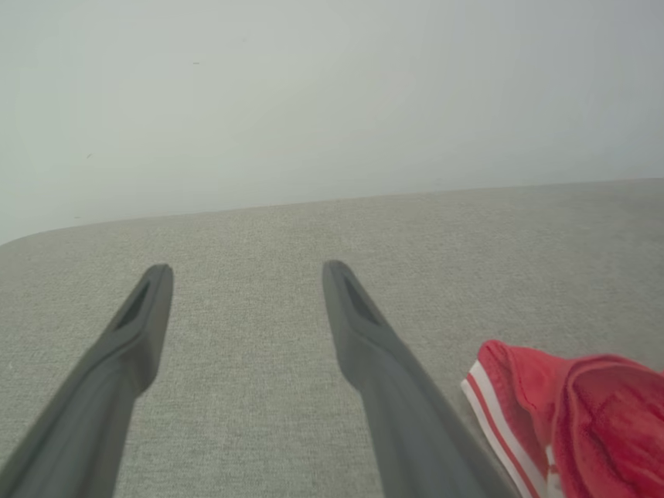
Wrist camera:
Looking at the garment at (623, 420) and the spot at (641, 94), the camera sits closer to the garment at (623, 420).
The range from the camera to the spot at (62, 152) is 57 centimetres.
Along the camera's viewing axis, the spot at (428, 314) is 28 centimetres out.
